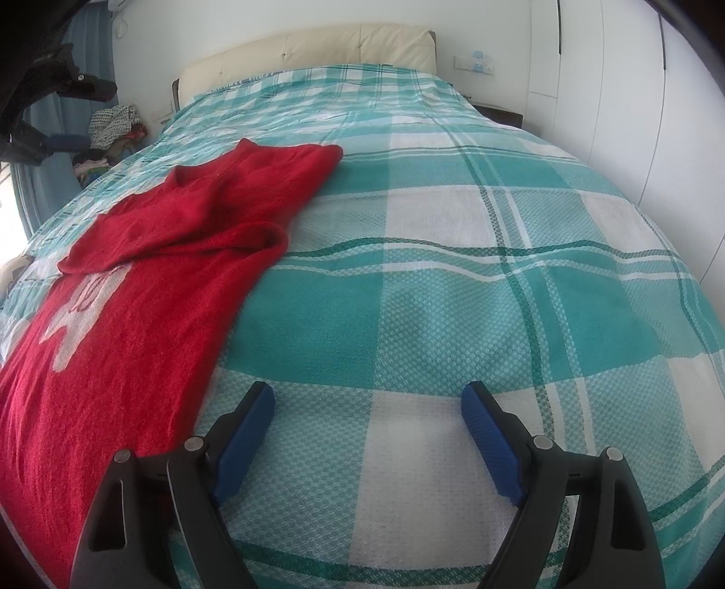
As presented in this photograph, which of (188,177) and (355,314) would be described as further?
(188,177)

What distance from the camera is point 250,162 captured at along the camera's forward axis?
260 mm

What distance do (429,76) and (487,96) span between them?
0.546 metres

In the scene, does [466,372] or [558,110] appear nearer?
[466,372]

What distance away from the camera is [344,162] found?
0.871 ft

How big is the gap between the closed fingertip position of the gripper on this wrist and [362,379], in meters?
0.027

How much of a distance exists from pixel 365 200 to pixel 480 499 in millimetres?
205

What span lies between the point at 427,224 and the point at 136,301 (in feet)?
0.664

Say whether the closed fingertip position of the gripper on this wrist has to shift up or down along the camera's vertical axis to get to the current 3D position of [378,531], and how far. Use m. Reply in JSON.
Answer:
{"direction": "down", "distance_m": 0.029}

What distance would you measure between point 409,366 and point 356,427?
0.104 feet

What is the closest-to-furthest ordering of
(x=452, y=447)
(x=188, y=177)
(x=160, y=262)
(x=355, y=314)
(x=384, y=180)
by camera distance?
(x=452, y=447), (x=355, y=314), (x=160, y=262), (x=384, y=180), (x=188, y=177)

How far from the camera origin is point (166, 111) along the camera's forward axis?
130.9 centimetres

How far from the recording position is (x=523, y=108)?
1.225 m

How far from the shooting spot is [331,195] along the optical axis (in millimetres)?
219

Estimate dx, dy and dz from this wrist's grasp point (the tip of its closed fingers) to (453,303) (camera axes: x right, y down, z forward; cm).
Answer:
(4.1, -4.0, 0.0)

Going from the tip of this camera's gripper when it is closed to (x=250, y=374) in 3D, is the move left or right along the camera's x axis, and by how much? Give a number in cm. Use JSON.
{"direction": "left", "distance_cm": 4.9}

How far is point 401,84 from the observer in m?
0.964

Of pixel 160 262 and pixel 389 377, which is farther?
pixel 160 262

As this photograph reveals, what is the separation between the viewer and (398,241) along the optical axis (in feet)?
0.552

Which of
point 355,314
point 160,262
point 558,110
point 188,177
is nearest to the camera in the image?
point 355,314

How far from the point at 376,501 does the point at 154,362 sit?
118mm

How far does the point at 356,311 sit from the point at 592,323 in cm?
12.3

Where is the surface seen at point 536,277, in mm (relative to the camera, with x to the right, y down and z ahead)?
(97, -19, 136)

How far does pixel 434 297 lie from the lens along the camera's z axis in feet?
0.436

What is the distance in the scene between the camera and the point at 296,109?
82.0 cm

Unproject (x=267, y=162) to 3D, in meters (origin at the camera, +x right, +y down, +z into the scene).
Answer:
(-0.102, -0.155, 0.249)

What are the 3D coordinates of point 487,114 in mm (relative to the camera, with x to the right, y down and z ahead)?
(631, -1019, 1072)
